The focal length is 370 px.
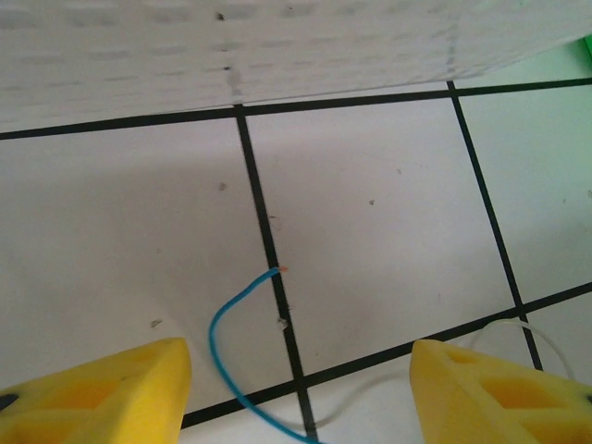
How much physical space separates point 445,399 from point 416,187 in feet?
0.309

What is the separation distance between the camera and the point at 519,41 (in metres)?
0.112

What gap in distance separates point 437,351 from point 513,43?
9.9 centimetres

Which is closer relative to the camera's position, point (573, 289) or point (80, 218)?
point (80, 218)

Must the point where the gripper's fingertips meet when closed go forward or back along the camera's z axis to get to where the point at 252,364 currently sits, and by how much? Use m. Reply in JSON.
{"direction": "forward", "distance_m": 0.027}

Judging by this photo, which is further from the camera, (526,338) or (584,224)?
(584,224)

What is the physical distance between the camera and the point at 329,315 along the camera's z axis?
0.431 feet

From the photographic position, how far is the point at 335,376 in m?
0.128

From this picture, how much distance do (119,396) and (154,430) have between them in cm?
1.3

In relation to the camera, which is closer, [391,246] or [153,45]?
[153,45]

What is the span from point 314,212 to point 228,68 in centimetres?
6.4

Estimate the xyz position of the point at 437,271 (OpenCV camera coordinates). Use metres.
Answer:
(0.057, 0.019, 0.146)

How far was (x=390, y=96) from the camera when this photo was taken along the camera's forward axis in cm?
15.7

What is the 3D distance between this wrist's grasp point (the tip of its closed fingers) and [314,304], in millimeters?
38

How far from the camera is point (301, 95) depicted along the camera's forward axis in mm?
133

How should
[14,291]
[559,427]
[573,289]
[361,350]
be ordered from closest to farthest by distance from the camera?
[559,427]
[14,291]
[361,350]
[573,289]

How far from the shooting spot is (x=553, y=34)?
112 mm

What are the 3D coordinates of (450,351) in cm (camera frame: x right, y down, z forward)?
(3.6, 2.9, 8.3)

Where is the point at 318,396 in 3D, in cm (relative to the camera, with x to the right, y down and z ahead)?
(0.8, 5.9, 12.5)

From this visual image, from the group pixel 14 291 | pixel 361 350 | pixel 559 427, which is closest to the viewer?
pixel 559 427

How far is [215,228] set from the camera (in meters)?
0.127

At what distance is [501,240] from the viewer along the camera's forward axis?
15.8cm

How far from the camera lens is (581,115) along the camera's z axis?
0.186m

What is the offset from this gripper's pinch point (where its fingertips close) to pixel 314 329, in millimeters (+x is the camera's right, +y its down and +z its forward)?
(6, 3, 35)

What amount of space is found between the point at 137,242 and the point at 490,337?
0.139 meters

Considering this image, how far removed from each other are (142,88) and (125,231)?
48 millimetres

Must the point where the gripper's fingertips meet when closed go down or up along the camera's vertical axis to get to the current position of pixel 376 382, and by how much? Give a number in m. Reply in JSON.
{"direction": "down", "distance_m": 0.023}
